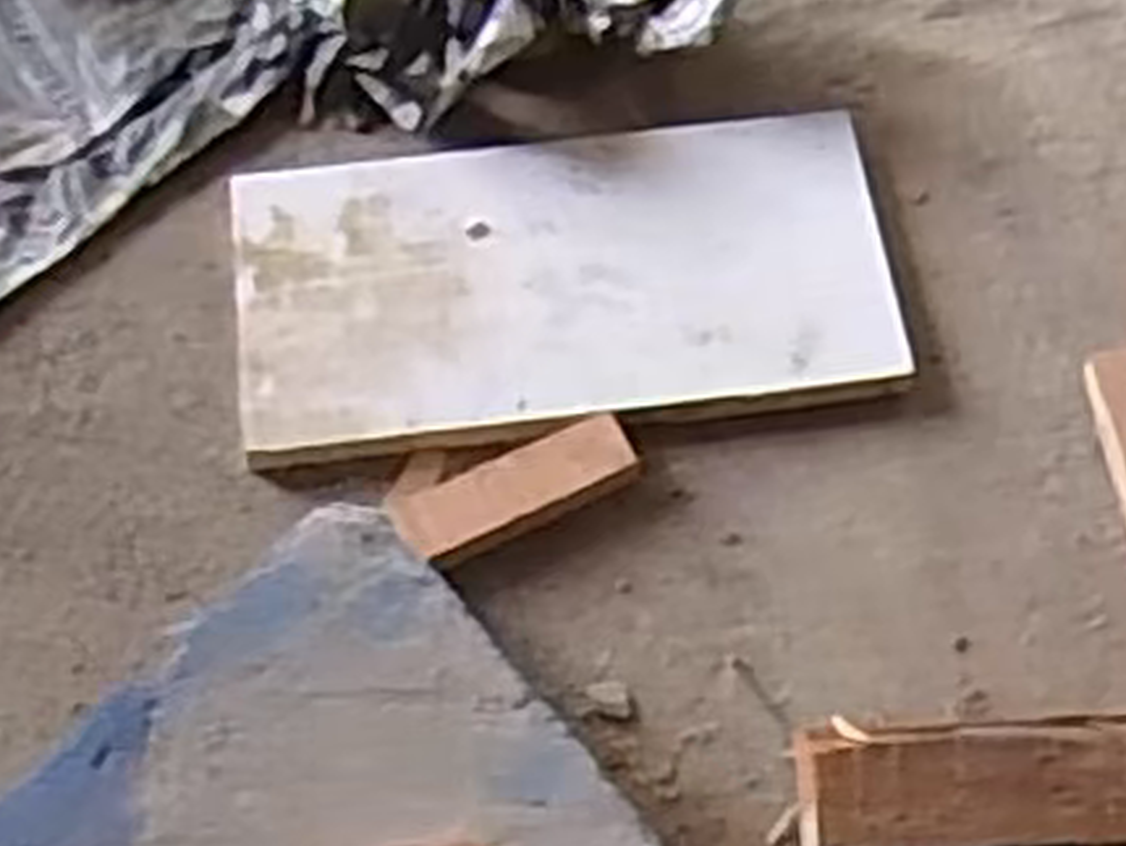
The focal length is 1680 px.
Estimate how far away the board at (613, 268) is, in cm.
70.6
